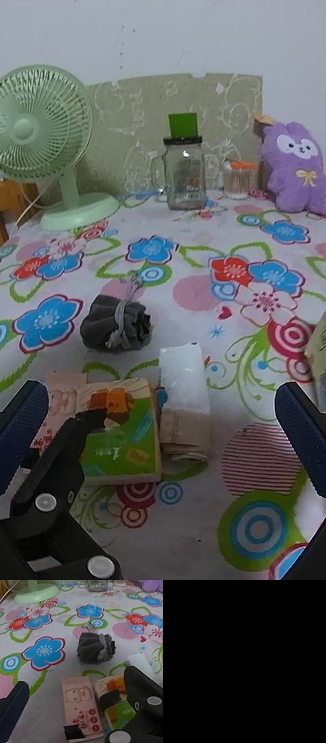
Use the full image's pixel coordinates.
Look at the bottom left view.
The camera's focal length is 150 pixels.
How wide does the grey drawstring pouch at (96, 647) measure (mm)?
60 millimetres, roughly.
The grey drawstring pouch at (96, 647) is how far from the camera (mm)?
I'd estimate 227 millimetres.
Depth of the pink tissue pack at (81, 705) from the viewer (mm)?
Estimated at 174 millimetres.
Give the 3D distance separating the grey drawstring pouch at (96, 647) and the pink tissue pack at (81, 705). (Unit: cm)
Approximately 9.1 centimetres.
